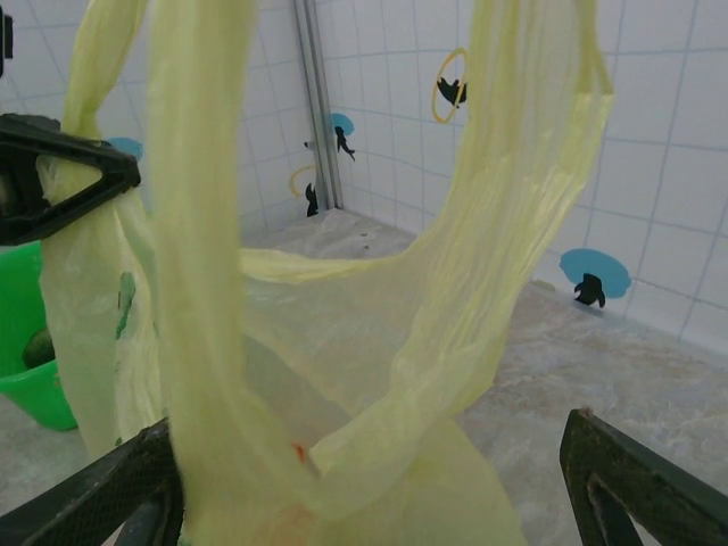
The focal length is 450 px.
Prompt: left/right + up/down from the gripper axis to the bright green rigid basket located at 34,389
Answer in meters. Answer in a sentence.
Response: Move the gripper 0.301 m to the left and 0.191 m down.

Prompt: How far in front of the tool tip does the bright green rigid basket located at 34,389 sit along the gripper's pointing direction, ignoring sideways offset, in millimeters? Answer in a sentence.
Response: The forward offset of the bright green rigid basket located at 34,389 from the gripper's fingertips along the approach axis is 232 mm.

